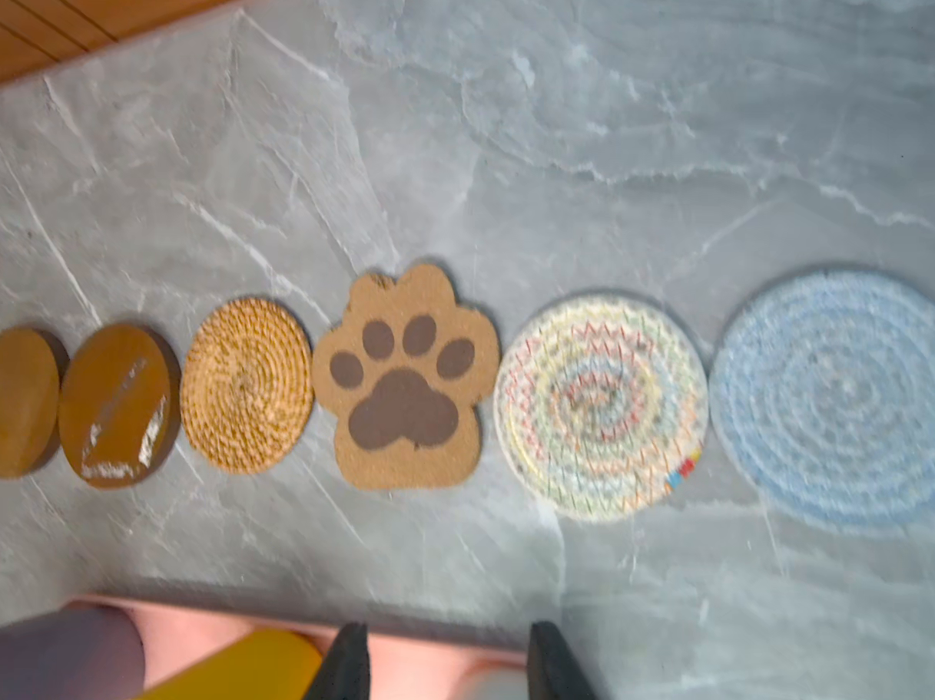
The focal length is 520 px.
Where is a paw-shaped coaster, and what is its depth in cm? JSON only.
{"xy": [406, 366], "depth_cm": 29.8}
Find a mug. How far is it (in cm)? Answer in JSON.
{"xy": [6, 692], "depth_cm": 26.7}
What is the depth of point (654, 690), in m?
0.244
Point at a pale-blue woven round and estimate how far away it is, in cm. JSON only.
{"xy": [851, 379], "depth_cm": 22.7}
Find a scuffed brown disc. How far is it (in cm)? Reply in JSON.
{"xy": [118, 392], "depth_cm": 36.3}
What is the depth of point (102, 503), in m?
0.374
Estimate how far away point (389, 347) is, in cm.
30.3
